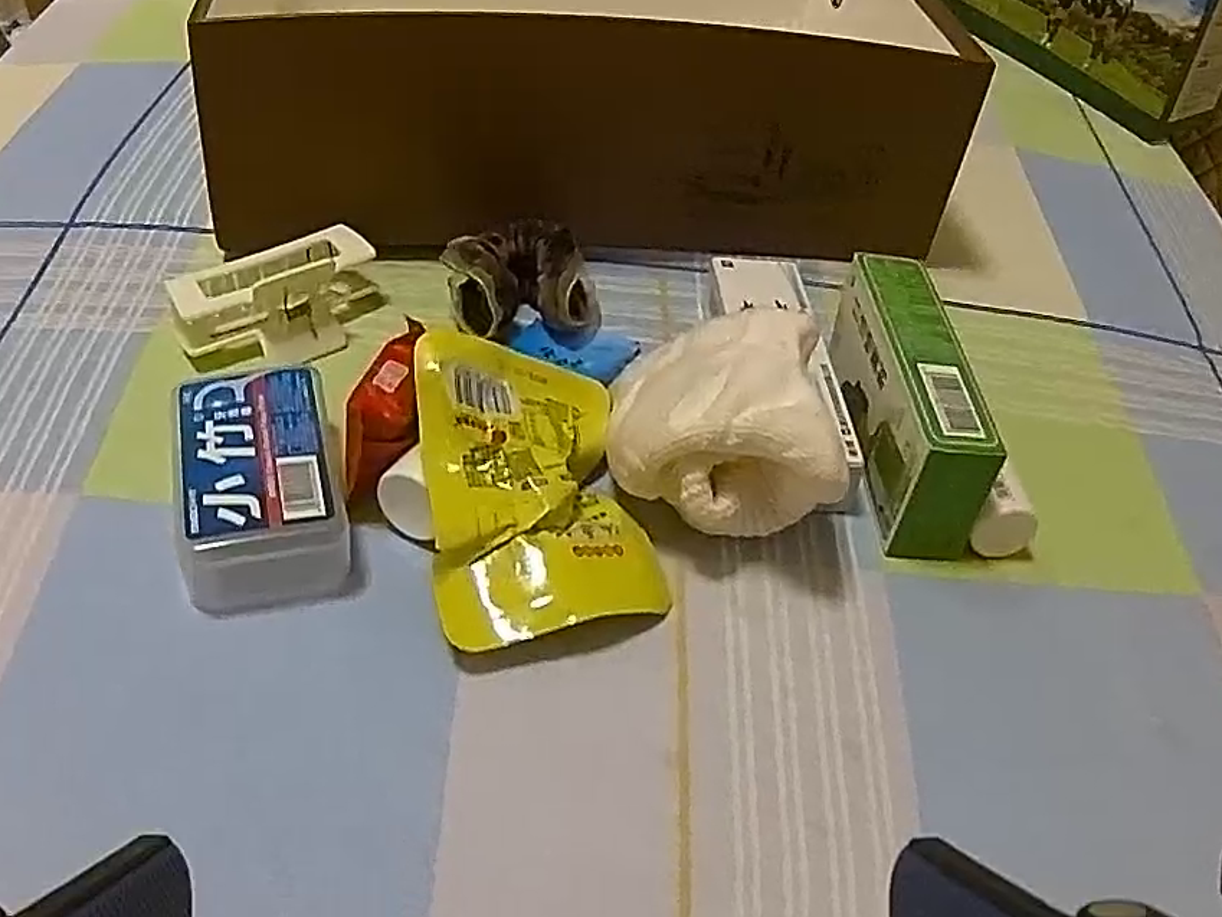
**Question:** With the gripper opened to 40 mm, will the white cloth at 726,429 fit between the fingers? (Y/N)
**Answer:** N

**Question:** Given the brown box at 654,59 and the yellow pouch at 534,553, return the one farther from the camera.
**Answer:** the brown box

